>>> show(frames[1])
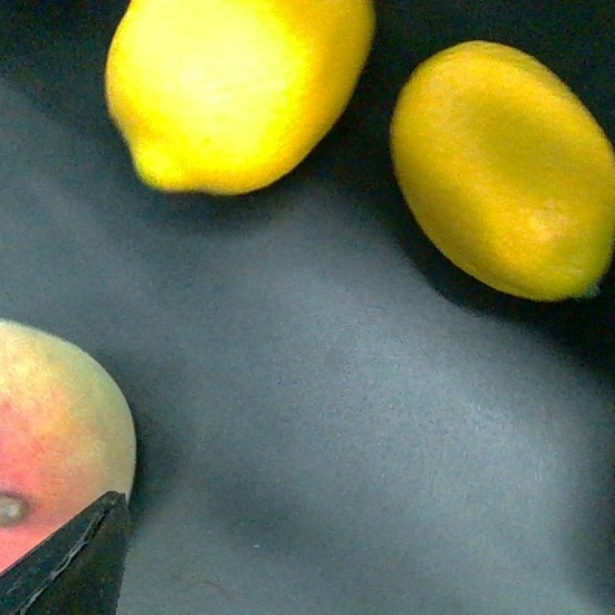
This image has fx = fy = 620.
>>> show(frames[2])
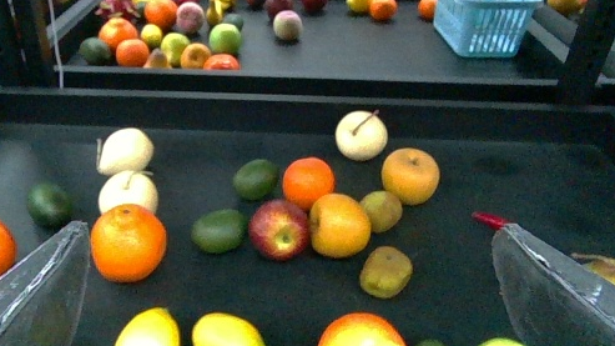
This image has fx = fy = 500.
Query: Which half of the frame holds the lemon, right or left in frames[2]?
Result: Left.
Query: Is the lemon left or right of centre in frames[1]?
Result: Right.
